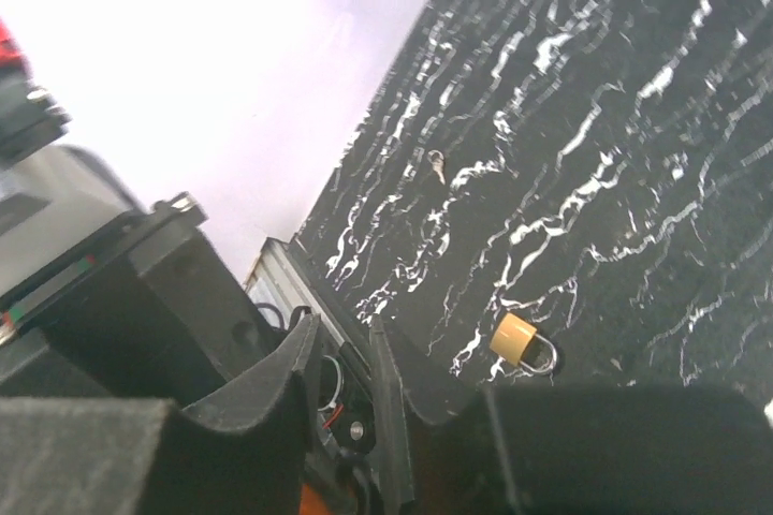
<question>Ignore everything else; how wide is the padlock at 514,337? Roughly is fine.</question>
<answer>Around 35 millimeters</answer>
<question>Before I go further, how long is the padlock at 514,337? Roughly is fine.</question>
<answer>Around 54 millimeters</answer>
